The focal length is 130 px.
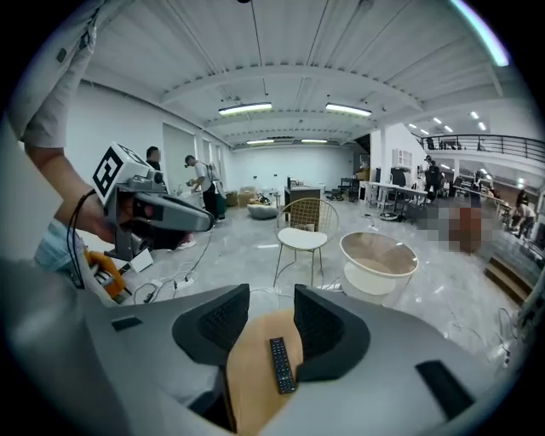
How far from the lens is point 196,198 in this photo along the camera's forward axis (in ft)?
8.237

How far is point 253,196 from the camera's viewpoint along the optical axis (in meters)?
4.375

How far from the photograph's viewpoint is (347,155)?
502.1cm

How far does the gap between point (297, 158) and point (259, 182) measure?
6.431 feet

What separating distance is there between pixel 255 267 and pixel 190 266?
84.4 centimetres

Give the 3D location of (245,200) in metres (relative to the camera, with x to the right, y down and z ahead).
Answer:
(-0.922, -0.658, 4.383)

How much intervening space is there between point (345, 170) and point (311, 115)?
3208 mm

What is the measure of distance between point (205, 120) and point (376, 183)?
5.440m

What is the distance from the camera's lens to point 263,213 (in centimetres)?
291.8

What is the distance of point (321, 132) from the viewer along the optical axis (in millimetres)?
4431

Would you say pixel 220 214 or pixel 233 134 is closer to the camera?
pixel 220 214

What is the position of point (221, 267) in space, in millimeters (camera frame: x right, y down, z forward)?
(-599, 578, 1416)

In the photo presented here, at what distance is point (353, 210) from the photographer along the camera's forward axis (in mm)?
3233

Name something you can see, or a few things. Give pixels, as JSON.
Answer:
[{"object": "remote", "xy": [280, 364]}]

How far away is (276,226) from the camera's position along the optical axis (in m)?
2.552

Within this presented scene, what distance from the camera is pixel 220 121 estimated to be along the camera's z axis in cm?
310.5

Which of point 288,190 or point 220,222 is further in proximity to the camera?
point 220,222

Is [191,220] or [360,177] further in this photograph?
[360,177]
